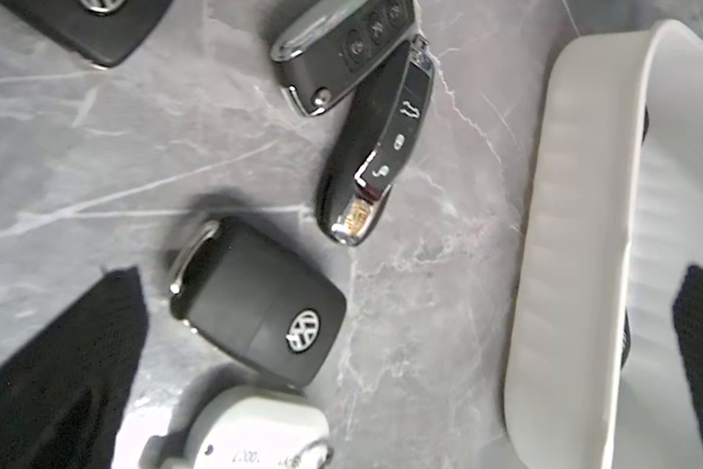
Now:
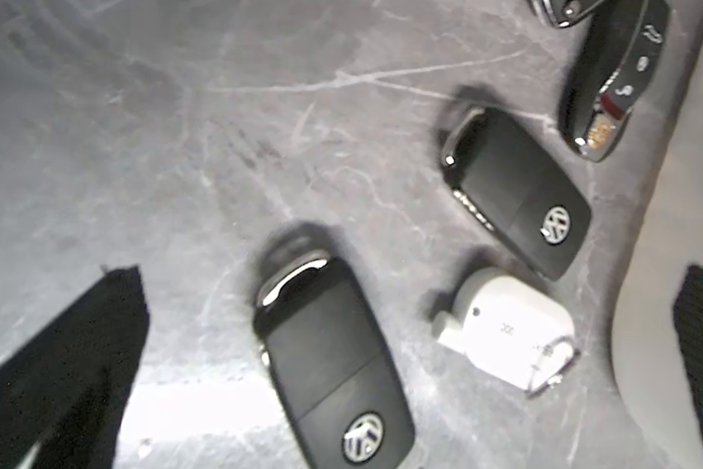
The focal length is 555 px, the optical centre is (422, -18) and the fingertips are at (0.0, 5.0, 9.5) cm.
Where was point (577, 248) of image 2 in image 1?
[331, 342]
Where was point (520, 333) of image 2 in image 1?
[263, 455]
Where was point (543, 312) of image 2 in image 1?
[291, 423]
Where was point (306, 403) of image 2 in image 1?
out of view
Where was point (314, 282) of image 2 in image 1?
out of view
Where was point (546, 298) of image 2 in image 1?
[297, 405]
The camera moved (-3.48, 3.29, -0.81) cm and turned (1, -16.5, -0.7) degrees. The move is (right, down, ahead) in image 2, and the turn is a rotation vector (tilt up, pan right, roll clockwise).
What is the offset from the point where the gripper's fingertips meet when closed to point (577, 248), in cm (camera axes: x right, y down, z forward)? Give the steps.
Match in image 1: (331, 342)
Lens distortion: small
Without the rotation = (331, 342) rotated by (-1, 16.5, 0.7) degrees = (487, 353)
Shift in y = 353 - 248 = 105 px
Pixels from centre = 353 - (-18) = 371 px
Depth = (focal length * move down - pixels from centre * move ahead) / shift = (555 * 3.29 - 371 * (-0.81)) / 105 = (1825.95 - (-300.51)) / 105 = 2126.46 / 105 = 20.3 cm
Right of the camera: about 5.7 cm
Down from the camera: about 9.1 cm
Offset = (right, down, depth) - fingertips = (5.7, 9.1, 20.3) - (0.0, 5.0, 9.5) = (5.7, 4.1, 10.8) cm
Would closing now pinch that exact spot? no
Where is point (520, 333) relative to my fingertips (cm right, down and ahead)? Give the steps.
Match in image 1: (263, 455)
Lens distortion: small
Without the rotation = (263, 455) rotated by (-1, 16.5, 0.7) degrees = (420, 451)
Shift in y = 451 - 333 = 118 px
Pixels from centre = 451 - (-18) = 469 px
Depth = (focal length * move down - pixels from centre * move ahead) / shift = (555 * 3.29 - 469 * (-0.81)) / 118 = (1825.95 - (-379.89)) / 118 = 2205.84 / 118 = 18.7 cm
Right of the camera: about 3.3 cm
Down from the camera: about 11.1 cm
Offset = (right, down, depth) - fingertips = (3.3, 11.1, 18.7) - (0.0, 5.0, 9.5) = (3.3, 6.1, 9.2) cm
Would closing now pinch that exact spot? no
